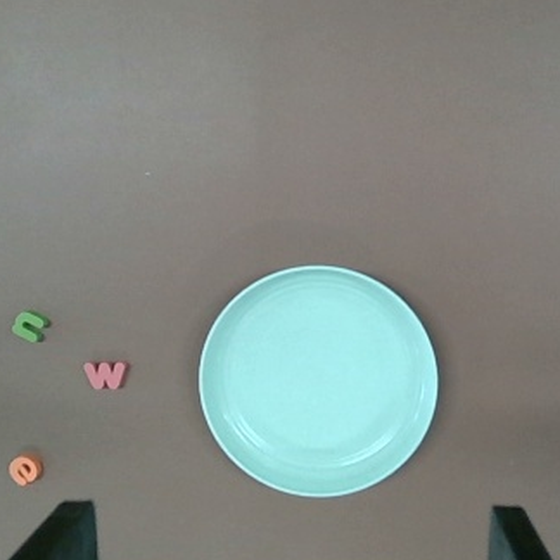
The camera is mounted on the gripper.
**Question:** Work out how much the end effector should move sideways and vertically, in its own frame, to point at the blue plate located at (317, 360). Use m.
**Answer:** left 0.01 m, down 0.06 m

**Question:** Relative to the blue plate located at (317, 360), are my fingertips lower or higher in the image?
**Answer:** lower

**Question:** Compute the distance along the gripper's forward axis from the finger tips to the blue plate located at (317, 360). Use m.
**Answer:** 0.40 m

